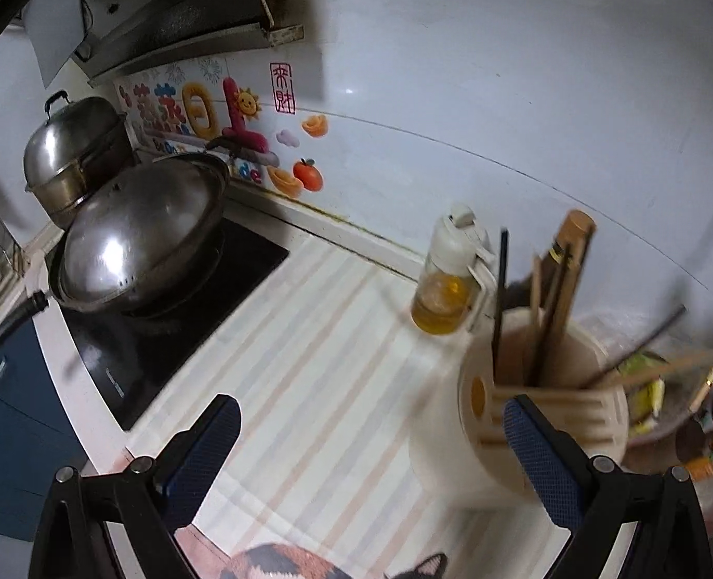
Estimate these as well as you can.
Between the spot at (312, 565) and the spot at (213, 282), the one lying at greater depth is the spot at (213, 282).
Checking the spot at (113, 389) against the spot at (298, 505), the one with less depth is the spot at (298, 505).
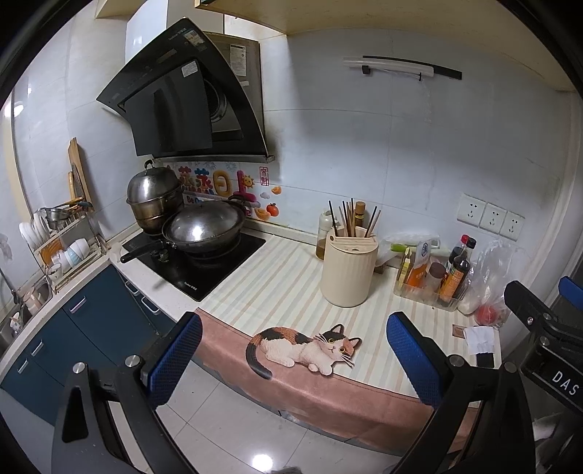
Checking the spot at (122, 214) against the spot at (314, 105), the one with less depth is the spot at (314, 105).
